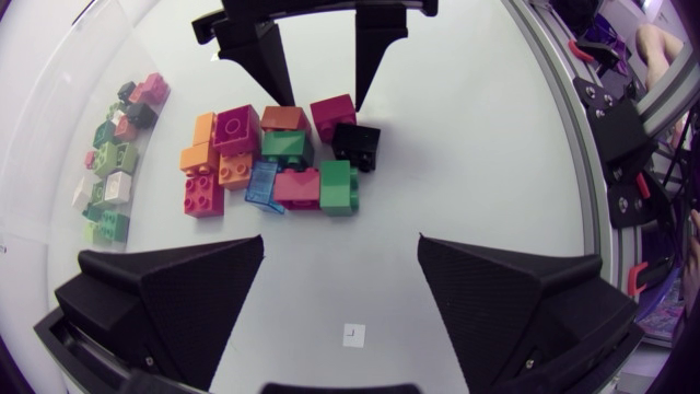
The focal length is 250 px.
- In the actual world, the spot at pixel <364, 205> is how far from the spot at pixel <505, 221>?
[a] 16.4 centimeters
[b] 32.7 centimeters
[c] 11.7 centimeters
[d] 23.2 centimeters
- [c] 11.7 centimeters
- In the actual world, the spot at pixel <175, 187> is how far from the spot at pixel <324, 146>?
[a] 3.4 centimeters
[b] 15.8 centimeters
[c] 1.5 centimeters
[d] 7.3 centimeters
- [b] 15.8 centimeters
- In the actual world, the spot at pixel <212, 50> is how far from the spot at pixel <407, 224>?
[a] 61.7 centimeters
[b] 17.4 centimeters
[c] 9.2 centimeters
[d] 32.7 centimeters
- [d] 32.7 centimeters
